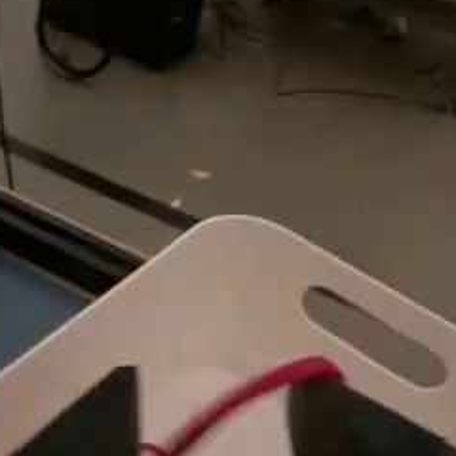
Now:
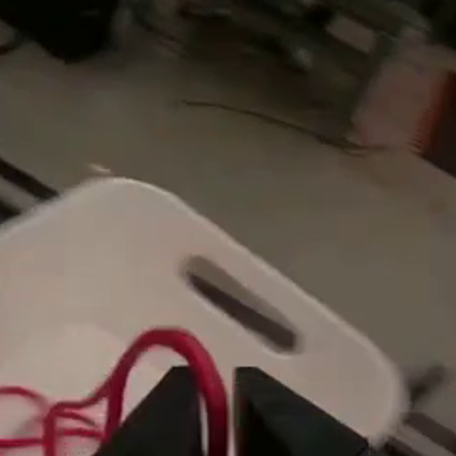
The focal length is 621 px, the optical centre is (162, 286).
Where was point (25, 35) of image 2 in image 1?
[114, 53]
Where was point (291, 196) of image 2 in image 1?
[405, 174]
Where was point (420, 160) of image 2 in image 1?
out of view
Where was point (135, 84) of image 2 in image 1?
[227, 83]
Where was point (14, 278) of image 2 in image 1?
[127, 334]
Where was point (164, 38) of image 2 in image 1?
[251, 32]
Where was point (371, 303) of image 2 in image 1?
out of view
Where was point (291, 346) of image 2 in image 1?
[435, 376]
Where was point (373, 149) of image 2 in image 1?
out of view
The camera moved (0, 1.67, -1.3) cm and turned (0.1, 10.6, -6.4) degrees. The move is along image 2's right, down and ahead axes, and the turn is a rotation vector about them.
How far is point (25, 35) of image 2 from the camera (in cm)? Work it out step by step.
In image 1: (114, 53)
Lens distortion: small
Without the rotation = (114, 53) rotated by (-0.1, -10.6, 6.4) degrees = (23, 37)
Disparity in x = 23 - 25 = -2 px, too small to triangulate
Depth by eye ≈ 218.0 cm
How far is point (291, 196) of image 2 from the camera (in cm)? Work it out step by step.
In image 1: (405, 174)
Lens distortion: small
Without the rotation = (405, 174) rotated by (-0.1, -10.6, 6.4) degrees = (290, 201)
Disparity in y = 201 - 196 = 5 px, too small to triangulate
Depth by eye ≈ 210.7 cm
